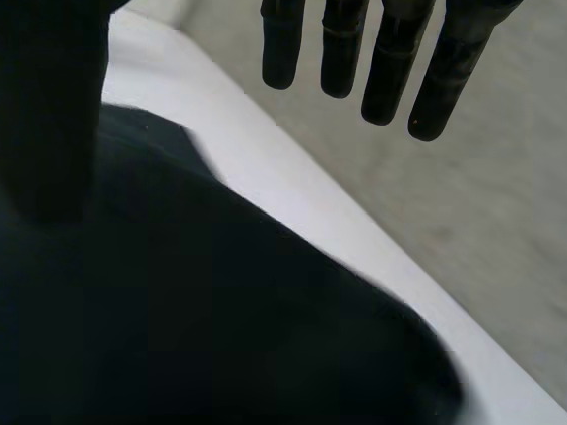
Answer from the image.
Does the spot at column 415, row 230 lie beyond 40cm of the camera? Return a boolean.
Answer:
true
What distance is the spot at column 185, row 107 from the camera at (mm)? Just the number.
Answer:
636
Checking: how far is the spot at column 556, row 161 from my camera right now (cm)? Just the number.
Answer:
59.7
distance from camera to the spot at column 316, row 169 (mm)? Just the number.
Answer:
781
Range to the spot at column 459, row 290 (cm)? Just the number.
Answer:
68.8
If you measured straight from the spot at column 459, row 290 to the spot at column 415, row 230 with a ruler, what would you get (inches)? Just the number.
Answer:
4.9
